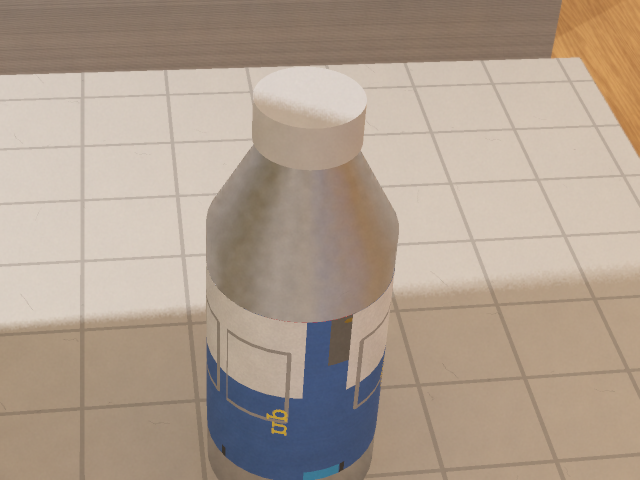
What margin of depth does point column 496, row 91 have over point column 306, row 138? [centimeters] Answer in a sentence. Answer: The extra depth of point column 496, row 91 over point column 306, row 138 is 28 centimetres.
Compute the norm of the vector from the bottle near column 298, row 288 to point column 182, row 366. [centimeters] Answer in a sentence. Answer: In the real scene, the bottle near column 298, row 288 and point column 182, row 366 are separated by 12 centimetres, point to point.
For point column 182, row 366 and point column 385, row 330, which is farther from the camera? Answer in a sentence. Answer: Of point column 182, row 366 and point column 385, row 330, the one sitting further away is point column 182, row 366.
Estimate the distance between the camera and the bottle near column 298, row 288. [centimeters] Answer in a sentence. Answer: Measured from the camera, the bottle near column 298, row 288 is 33 centimetres away.
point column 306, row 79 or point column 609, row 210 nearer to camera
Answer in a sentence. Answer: Of point column 306, row 79 and point column 609, row 210, the camera is closer to point column 306, row 79.
